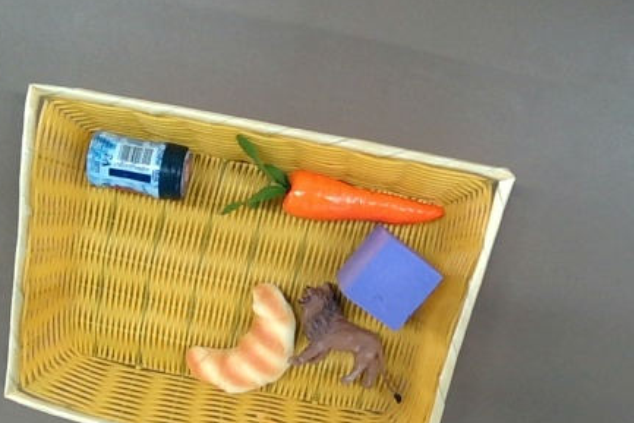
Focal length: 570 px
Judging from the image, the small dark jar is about 3in long.
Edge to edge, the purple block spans 3in.
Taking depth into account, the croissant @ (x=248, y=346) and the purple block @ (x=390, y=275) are 6in apart.
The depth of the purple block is 19in.
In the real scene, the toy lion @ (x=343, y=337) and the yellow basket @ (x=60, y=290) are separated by 11in, point to point.
